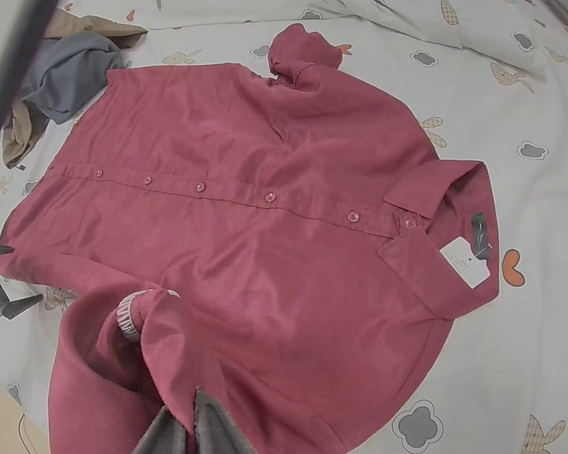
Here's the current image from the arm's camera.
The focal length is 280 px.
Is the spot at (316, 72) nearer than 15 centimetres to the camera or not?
no
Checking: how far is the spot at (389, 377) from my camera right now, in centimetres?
22.4
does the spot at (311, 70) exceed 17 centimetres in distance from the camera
yes
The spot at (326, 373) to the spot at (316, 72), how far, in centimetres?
32.5
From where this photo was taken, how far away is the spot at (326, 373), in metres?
0.228
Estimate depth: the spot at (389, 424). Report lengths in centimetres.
21.5
